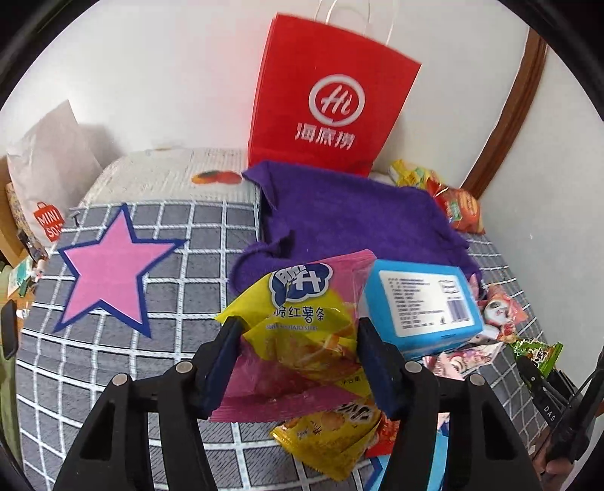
The camera's distance to the blue box near (423, 306) comes out to 184 mm.
Judging by eye, the yellow-pink sweet potato bag near (302, 332) is 93 mm from the camera.
Weighing the spot at pixel (115, 216) against the spot at pixel (438, 168) for camera distance, the nearer is the spot at pixel (115, 216).
The photo places the spot at pixel (449, 158) at a depth of 520 mm.
Seen from the camera, the spot at pixel (359, 150) lies further off than the spot at pixel (471, 287) by about 92 mm.
The spot at pixel (402, 393) lies at roughly 62 mm from the camera.
The distance from the camera to the spot at pixel (446, 345) is 192 mm.
The real-world distance between the yellow-pink sweet potato bag near (302, 332) and the blue box near (423, 306) is approximately 144 mm.
